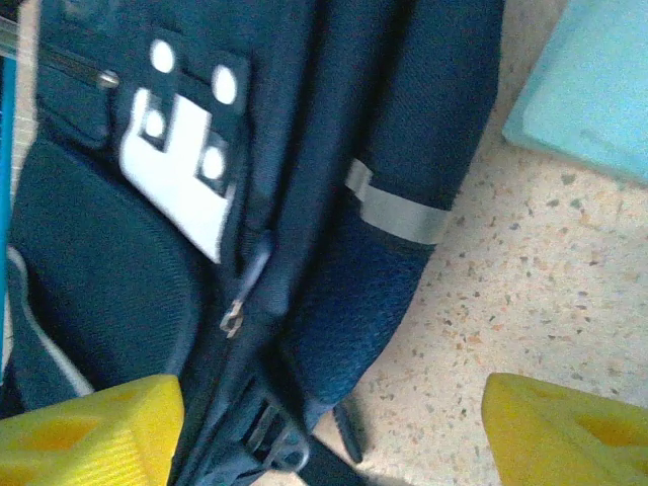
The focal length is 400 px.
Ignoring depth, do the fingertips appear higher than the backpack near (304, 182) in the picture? no
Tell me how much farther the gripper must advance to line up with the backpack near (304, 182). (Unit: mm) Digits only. 66
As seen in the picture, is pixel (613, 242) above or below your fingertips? above
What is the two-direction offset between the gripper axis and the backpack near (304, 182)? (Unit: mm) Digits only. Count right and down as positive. (-9, -31)
